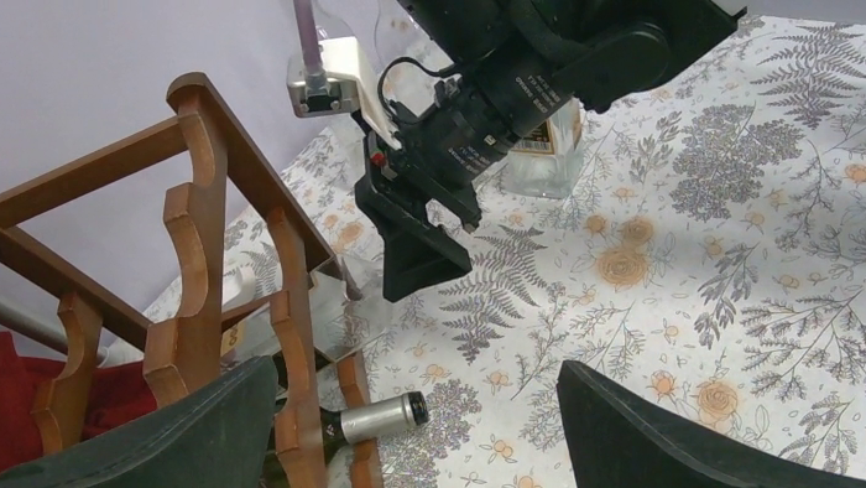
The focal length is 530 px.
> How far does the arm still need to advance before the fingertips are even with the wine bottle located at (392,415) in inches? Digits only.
4.9
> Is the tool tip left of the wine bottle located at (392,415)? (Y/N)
N.
